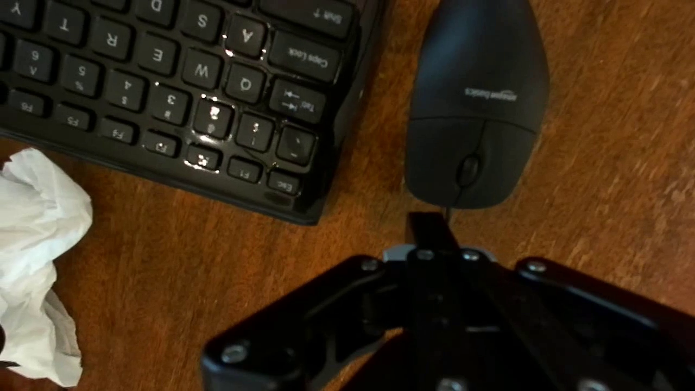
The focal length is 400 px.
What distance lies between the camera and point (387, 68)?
0.630 ft

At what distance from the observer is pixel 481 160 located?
0.593ft

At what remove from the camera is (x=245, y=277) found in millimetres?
225

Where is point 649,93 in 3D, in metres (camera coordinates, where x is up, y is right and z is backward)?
(0.052, 0.149, -0.198)

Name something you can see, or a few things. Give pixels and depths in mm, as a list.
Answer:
- keyboard [216,70]: 169 mm
- mouse [478,87]: 167 mm
- table [178,271]: 223 mm

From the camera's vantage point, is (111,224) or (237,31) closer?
(237,31)

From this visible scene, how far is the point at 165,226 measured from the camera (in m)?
0.214

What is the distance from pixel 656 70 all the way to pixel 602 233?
0.087 meters

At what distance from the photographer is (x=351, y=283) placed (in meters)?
0.110

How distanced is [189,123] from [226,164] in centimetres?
2.4

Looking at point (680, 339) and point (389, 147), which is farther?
point (389, 147)

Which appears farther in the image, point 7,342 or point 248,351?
point 7,342

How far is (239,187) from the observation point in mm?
185

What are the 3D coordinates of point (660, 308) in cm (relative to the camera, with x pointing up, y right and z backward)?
(-2.8, 7.9, -10.1)

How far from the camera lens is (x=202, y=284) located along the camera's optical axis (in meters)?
0.226

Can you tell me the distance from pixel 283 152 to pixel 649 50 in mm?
181

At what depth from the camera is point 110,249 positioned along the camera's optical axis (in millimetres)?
219

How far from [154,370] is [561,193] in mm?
259
